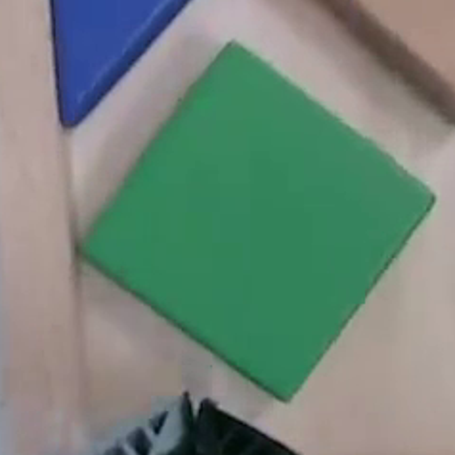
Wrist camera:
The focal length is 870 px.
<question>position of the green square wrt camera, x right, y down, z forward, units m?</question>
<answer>(0.005, -0.006, 0.117)</answer>
